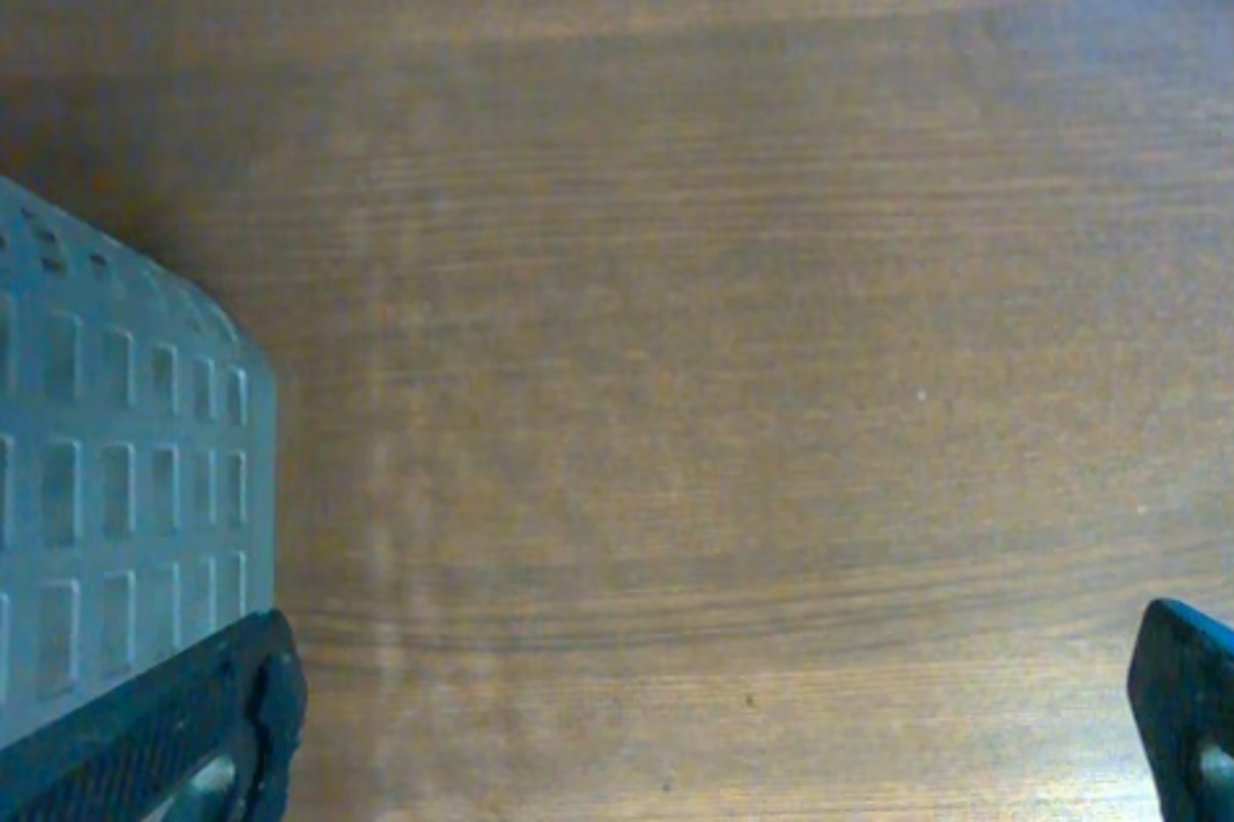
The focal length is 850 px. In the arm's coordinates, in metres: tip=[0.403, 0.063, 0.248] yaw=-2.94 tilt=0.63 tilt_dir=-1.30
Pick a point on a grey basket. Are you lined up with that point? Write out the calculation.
Grey basket: at (79, 382)
Where the gripper would land, going straight down: (752, 545)
Gap right in the picture ≈ -0.175 m
Gap up in the picture ≈ 0.046 m
Picture right, in the arm's axes = (cos(yaw), sin(yaw)) = (cos(-2.94), sin(-2.94)) = (-0.980, -0.200)
Picture up, in the arm's axes = (-sin(yaw), cos(yaw)) = (0.200, -0.980)
Move = gap right · picture right + gap up · picture up = -0.175 · (-0.980, -0.200) + 0.046 · (0.200, -0.980) = (0.181, -0.010) m
Goal = tip + move = (0.403, 0.063) + (0.181, -0.010) = (0.584, 0.053) m
Distance to move = √(0.181² + (-0.010)²) = 0.181 m
Lined up (within 0.02 m)? 0.181 ≥ 0.02, so no
